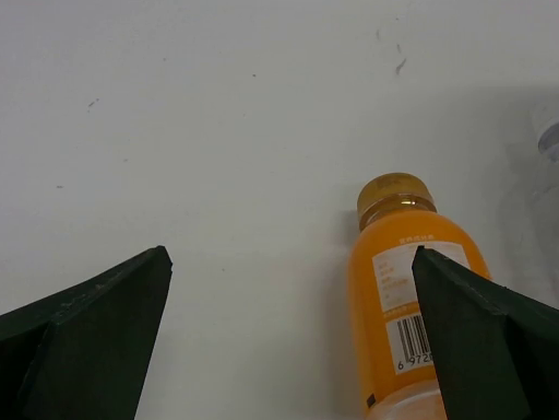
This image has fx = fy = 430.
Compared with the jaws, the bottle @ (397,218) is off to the right.
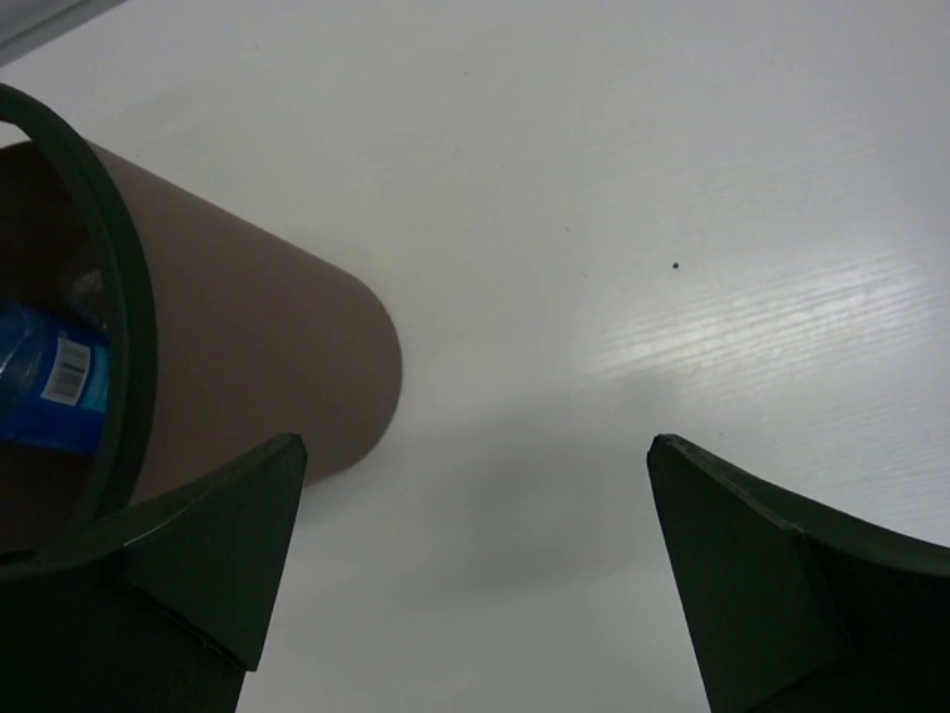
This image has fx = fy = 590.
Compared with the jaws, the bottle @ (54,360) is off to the left.
